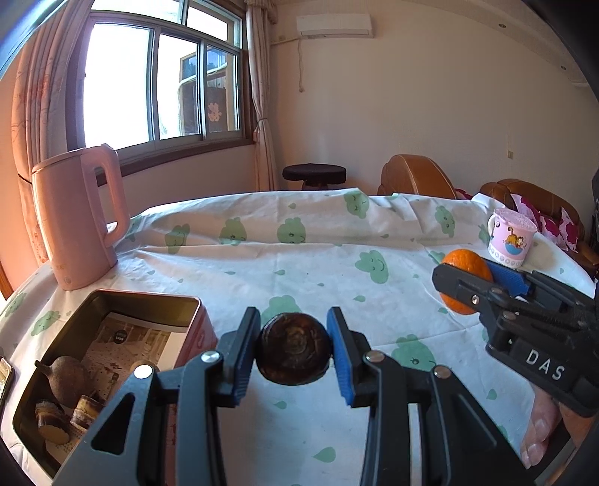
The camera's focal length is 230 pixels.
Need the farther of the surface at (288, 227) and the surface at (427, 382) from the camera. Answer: surface at (288, 227)
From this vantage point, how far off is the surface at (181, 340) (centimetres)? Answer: 18.8
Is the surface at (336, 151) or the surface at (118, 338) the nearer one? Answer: surface at (118, 338)
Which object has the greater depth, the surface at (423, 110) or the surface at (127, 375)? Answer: surface at (423, 110)
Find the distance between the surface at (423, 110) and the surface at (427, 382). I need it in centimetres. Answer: 260.3
